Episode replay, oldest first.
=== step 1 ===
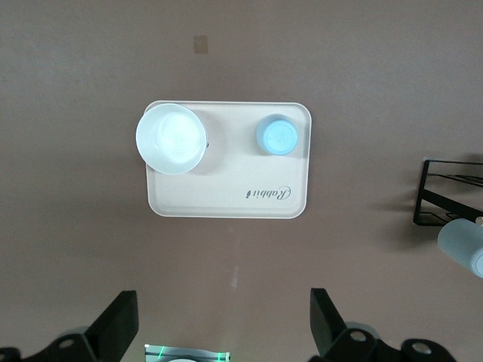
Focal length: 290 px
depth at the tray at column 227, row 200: 57.5 centimetres
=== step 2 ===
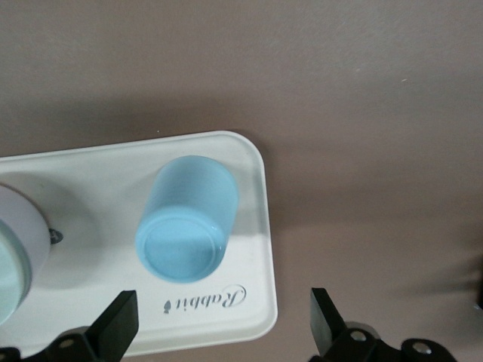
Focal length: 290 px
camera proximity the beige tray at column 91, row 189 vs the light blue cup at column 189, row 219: the light blue cup
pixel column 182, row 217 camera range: 17.7 centimetres
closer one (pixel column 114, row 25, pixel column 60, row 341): pixel column 60, row 341
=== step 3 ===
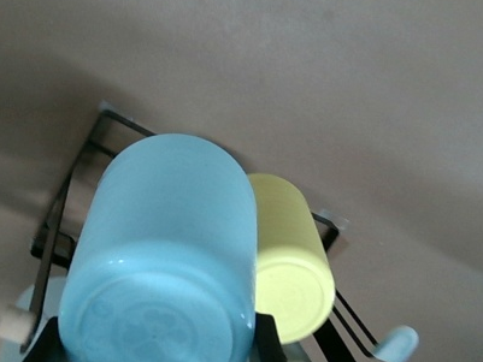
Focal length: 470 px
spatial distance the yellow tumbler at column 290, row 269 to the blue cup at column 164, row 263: 13.2 centimetres
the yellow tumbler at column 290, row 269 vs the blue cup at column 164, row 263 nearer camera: the blue cup
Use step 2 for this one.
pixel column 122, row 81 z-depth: 22.5 centimetres
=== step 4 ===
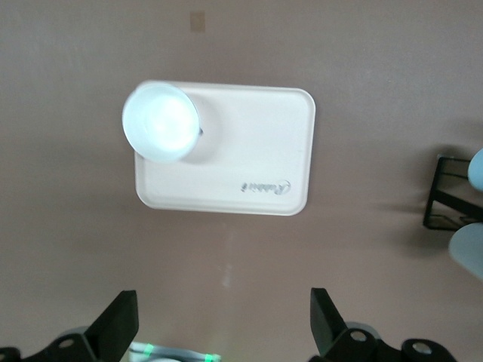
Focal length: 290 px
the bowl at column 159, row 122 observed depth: 49.3 centimetres
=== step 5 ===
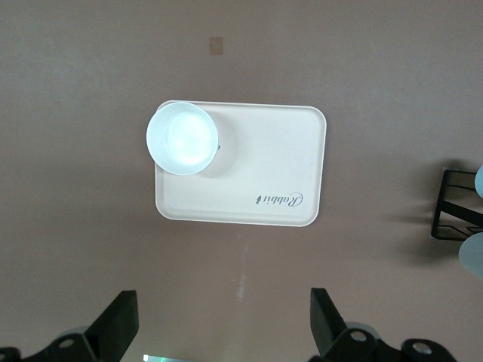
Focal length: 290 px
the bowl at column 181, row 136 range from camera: 52.2 centimetres
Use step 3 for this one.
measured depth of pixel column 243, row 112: 36.8 centimetres
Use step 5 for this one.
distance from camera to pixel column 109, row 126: 53.9 centimetres
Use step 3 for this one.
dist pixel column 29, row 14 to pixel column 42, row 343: 24.6 centimetres
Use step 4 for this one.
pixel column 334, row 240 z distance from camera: 54.8 centimetres
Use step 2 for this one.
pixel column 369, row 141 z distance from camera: 25.2 centimetres
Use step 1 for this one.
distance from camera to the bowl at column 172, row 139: 53.4 centimetres
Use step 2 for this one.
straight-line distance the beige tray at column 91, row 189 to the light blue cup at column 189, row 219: 12.5 centimetres
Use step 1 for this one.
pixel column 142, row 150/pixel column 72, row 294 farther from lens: pixel column 72, row 294
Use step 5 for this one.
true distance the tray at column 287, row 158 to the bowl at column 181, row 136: 19.3 centimetres
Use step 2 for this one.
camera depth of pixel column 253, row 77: 22.9 centimetres
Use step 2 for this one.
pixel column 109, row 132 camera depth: 23.7 centimetres
